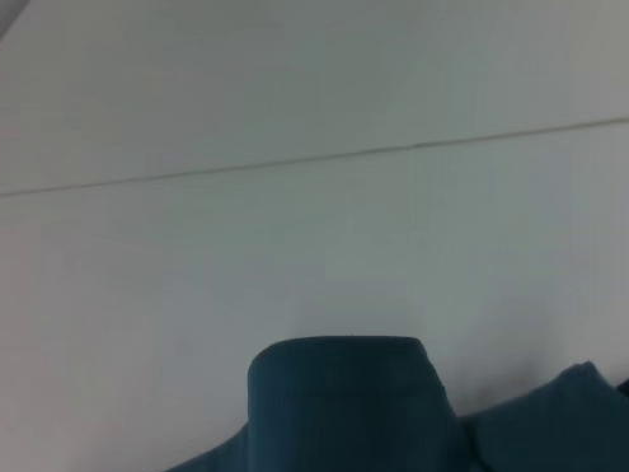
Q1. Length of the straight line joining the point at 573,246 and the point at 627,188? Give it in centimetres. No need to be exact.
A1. 3

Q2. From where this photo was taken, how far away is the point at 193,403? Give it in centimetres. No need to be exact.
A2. 36

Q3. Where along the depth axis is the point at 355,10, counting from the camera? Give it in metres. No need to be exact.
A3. 0.50

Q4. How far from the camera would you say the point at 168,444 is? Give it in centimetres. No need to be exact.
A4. 35

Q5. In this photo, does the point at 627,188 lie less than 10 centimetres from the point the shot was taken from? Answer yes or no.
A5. No.

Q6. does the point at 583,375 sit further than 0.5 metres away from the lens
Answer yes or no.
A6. No.

